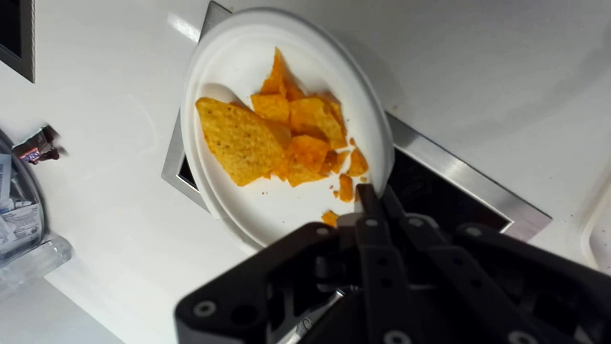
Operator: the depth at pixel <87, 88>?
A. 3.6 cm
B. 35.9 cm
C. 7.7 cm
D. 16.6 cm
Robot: B
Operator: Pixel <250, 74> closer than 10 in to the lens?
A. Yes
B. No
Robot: A
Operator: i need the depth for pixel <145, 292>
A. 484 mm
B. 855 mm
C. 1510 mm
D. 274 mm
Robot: A
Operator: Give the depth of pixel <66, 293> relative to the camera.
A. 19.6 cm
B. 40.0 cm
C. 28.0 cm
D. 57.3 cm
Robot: D
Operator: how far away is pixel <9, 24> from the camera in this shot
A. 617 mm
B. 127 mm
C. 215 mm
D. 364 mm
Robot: D
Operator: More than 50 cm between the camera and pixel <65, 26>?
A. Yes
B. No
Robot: B
